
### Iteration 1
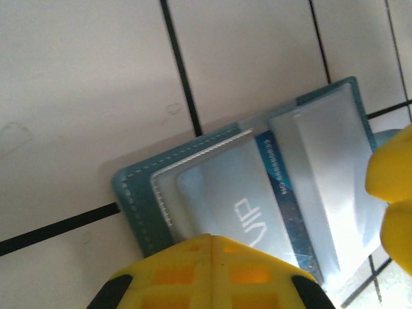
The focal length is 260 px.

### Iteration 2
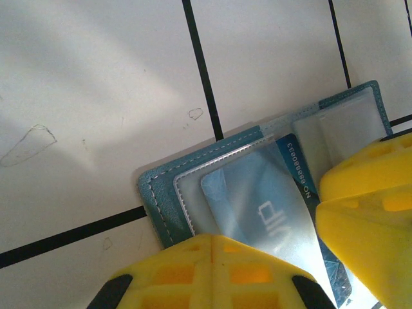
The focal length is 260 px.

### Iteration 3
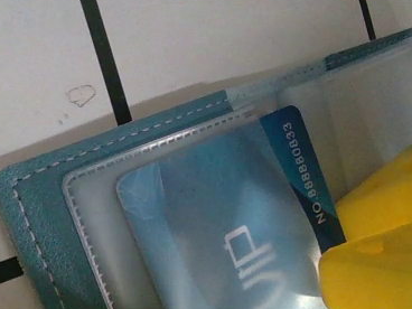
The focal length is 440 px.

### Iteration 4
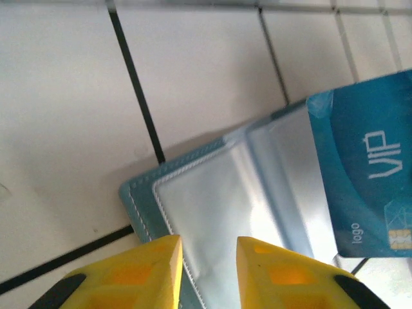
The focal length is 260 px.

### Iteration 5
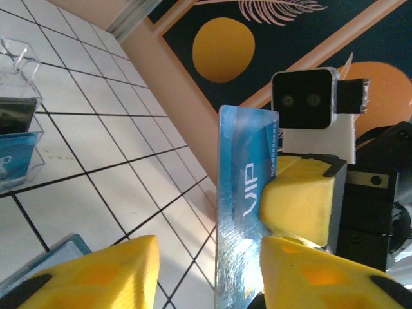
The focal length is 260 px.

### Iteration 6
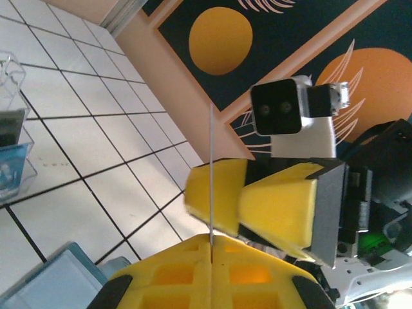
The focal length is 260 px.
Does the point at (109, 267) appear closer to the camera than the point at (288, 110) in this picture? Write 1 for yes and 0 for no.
0
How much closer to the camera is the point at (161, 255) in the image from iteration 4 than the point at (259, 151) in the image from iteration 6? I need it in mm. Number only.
637
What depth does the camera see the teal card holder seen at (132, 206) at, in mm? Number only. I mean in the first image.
88
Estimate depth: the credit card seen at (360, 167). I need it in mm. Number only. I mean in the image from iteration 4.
110
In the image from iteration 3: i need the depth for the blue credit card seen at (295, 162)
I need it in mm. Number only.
114
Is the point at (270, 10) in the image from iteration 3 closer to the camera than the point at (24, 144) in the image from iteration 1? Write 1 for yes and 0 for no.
0
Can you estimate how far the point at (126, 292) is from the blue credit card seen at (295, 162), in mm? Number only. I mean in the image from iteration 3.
54
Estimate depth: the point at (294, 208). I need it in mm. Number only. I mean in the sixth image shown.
118
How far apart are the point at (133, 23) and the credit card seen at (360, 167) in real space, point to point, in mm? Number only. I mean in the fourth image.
123
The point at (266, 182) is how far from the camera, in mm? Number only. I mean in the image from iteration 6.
127
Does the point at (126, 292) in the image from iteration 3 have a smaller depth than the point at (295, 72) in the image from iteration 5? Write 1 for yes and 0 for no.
1
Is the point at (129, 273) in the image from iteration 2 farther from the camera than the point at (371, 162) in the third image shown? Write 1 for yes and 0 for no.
0
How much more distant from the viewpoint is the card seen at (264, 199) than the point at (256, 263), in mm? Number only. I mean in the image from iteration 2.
33
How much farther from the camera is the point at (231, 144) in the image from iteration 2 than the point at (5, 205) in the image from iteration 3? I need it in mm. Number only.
25
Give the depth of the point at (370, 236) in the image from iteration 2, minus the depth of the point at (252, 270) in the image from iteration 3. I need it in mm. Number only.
-26
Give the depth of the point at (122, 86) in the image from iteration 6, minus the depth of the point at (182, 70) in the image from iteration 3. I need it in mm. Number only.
477
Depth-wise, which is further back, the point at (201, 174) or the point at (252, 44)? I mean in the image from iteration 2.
point at (252, 44)
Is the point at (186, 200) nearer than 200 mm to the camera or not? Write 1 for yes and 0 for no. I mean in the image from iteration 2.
1
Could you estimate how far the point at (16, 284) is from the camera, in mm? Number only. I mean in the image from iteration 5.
204
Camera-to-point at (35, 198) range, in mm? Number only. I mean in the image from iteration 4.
92
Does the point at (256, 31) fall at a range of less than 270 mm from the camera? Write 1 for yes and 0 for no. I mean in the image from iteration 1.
1
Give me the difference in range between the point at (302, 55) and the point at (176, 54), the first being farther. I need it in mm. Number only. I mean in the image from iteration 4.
57
